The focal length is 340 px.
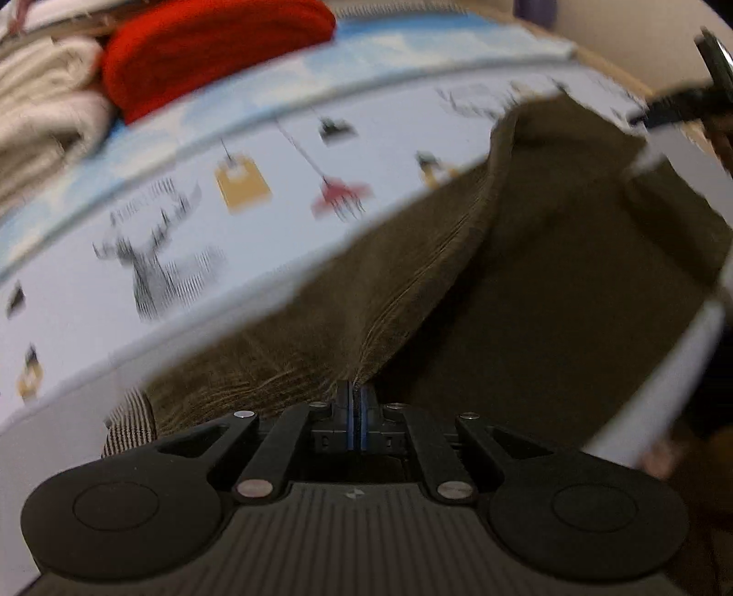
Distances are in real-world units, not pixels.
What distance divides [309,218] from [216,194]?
0.15 meters

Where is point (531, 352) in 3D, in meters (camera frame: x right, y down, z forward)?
(0.137, 0.035, 0.245)

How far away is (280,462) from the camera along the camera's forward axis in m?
0.07

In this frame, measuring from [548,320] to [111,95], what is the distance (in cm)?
87.0

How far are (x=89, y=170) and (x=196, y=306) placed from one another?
50.6 cm

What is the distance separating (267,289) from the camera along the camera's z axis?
0.33 metres

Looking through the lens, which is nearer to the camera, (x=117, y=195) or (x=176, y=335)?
(x=176, y=335)

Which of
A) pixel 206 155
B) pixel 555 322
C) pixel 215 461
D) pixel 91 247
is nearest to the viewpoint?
pixel 215 461

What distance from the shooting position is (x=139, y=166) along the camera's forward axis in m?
0.47

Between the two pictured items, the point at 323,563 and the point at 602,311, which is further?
the point at 602,311

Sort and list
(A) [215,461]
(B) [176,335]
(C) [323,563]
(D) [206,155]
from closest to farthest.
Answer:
(C) [323,563] → (A) [215,461] → (B) [176,335] → (D) [206,155]

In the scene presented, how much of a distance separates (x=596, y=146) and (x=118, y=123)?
3.241ft

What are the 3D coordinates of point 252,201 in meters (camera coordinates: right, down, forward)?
(-0.132, -0.133, 0.397)

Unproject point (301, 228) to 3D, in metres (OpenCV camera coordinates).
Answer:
(-0.063, -0.088, 0.367)

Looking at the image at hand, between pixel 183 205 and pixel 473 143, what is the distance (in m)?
0.42

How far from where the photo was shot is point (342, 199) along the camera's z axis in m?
0.39

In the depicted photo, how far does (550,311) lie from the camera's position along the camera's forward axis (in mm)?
260

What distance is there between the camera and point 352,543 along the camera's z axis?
47 millimetres

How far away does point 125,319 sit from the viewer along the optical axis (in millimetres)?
319

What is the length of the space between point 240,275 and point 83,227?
35.3cm

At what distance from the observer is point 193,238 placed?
371 millimetres

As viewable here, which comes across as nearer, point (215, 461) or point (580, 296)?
point (215, 461)

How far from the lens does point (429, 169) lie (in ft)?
1.33
